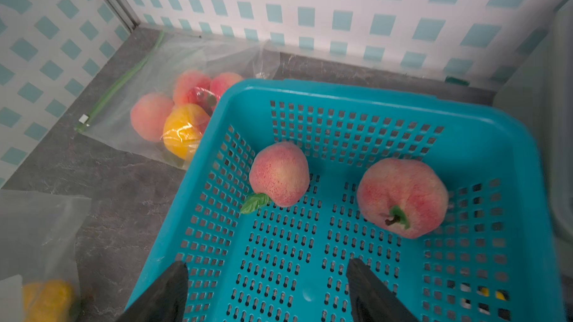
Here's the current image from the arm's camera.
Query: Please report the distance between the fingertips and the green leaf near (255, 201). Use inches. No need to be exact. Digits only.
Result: 7
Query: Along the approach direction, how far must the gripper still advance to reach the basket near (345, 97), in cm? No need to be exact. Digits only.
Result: 15
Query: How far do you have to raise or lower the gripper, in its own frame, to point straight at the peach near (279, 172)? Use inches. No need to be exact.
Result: down: 1
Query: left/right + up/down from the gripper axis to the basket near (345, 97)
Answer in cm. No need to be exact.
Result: right: 7, up: 5
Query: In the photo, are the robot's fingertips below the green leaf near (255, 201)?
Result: Yes
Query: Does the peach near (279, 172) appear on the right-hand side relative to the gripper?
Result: Yes
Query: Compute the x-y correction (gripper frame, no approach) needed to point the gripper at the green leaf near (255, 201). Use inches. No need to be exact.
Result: left: 1, down: 3
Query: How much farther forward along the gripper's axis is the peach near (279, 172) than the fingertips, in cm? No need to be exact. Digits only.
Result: 13
